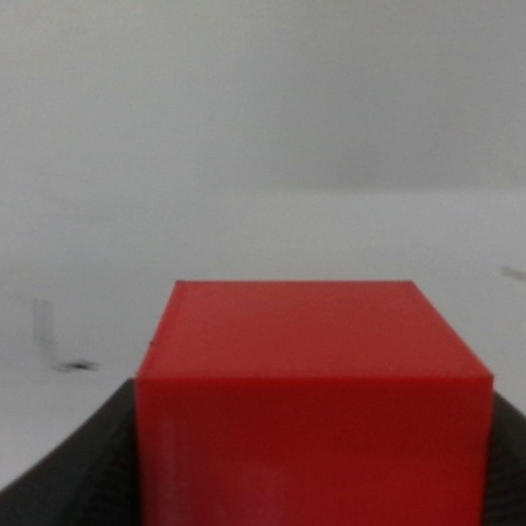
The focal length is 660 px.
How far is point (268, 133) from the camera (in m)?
0.205
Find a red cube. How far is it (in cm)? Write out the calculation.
Location: (314, 385)
Endpoints: (136, 403), (491, 403)
Size in pixels = 491 − 136 = 355 px
Actual size ≈ 5.5 cm
Distance from the camera = focal length × actual size / size in pixels = 660 × 5.5 / 355 = 10.2 cm
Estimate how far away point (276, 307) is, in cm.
13.7
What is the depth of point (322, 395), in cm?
9.6
